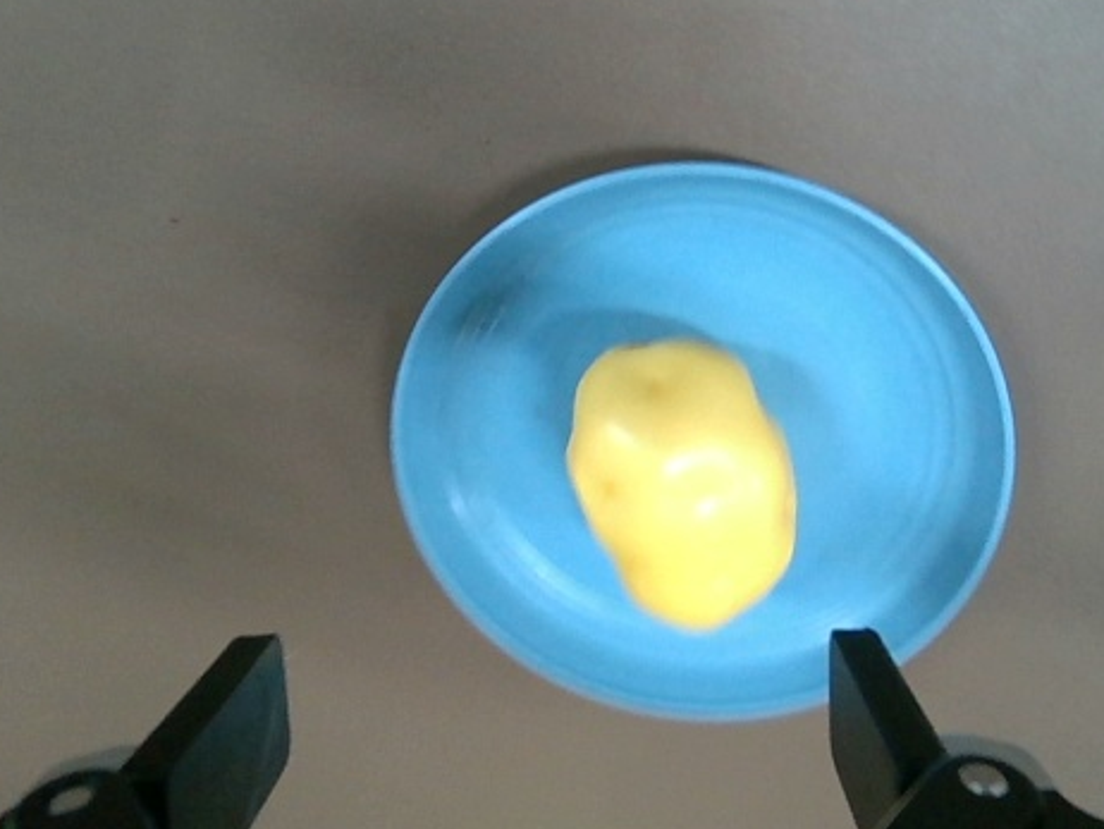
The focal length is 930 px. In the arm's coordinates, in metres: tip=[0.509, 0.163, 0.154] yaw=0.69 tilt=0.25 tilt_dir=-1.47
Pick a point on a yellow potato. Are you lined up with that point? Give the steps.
Yellow potato: at (679, 469)
Where the gripper would land: (626, 426)
Offset right in the picture ≈ 0.015 m
Offset up in the picture ≈ -0.011 m
Picture right, in the arm's axes = (cos(yaw), sin(yaw)) = (cos(0.69), sin(0.69)) = (0.771, 0.637)
Picture up, in the arm's axes = (-sin(yaw), cos(yaw)) = (-0.637, 0.771)
Move = offset right × picture right + offset up × picture up = 0.015 × (0.771, 0.637) + (-0.011) × (-0.637, 0.771) = (0.019, 0.001) m
Target = tip + move = (0.509, 0.163) + (0.019, 0.001) = (0.528, 0.164) m
Length of the move = √(0.019² + 0.001²) = 0.019 m
Lined up (within 0.02 m)? 0.019 < 0.02, so yes
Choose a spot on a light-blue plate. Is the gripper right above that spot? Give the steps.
Light-blue plate: at (866, 349)
Where the gripper would land: (626, 426)
Offset right in the picture ≈ 0.069 m
Offset up in the picture ≈ 0.007 m
Picture right, in the arm's axes = (cos(yaw), sin(yaw)) = (cos(0.69), sin(0.69)) = (0.771, 0.637)
Picture up, in the arm's axes = (-sin(yaw), cos(yaw)) = (-0.637, 0.771)
Move = offset right × picture right + offset up × picture up = 0.069 × (0.771, 0.637) + 0.007 × (-0.637, 0.771) = (0.049, 0.049) m
Target = tip + move = (0.509, 0.163) + (0.049, 0.049) = (0.558, 0.212) m
Length of the move = √(0.049² + 0.049²) = 0.069 m
Lined up (within 0.02 m)? 0.069 ≥ 0.02, so no
